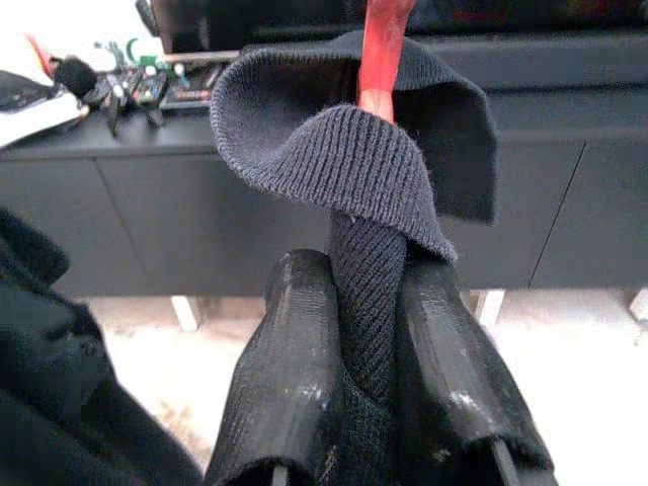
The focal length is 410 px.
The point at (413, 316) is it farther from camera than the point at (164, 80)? No
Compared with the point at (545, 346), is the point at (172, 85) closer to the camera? Yes
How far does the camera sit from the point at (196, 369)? 0.963 meters
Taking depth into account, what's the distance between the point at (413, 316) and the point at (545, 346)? 1.044 meters
